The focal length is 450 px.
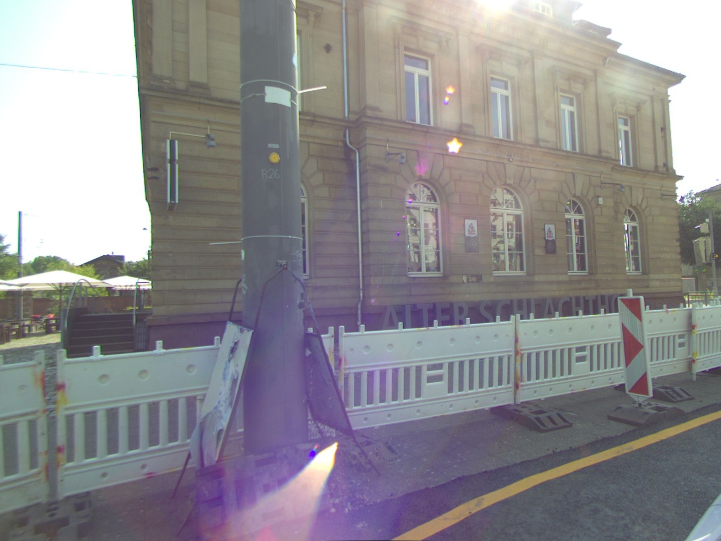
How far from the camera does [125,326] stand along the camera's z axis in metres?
11.0

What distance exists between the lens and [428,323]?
1215 centimetres

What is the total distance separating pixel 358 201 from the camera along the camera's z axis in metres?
12.5

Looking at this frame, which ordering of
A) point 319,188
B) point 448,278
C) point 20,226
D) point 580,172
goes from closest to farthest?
point 319,188, point 448,278, point 580,172, point 20,226

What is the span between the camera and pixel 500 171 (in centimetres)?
1428

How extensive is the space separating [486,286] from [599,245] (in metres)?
5.59

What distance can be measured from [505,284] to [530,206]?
285 centimetres

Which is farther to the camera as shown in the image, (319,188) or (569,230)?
(569,230)

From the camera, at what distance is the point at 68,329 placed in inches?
403

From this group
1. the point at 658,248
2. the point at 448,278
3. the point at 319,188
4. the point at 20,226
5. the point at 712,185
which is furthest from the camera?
the point at 20,226

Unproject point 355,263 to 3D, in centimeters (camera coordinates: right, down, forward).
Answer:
(-13, -19, 1249)

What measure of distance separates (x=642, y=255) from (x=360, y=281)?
43.8 feet

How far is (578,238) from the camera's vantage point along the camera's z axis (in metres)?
16.7

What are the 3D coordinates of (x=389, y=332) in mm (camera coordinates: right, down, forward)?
(795, 1605, 12145)

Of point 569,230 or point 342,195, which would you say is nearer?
point 342,195

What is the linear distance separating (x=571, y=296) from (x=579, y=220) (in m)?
3.47

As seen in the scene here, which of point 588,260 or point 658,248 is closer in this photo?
point 588,260

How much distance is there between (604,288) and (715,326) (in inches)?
401

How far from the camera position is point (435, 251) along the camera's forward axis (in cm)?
1399

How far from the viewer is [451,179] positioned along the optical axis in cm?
1337

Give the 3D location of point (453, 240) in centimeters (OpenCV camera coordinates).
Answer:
(280, -88, 1328)

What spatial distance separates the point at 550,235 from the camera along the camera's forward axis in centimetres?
1498

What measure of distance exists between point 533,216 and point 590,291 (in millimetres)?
3534
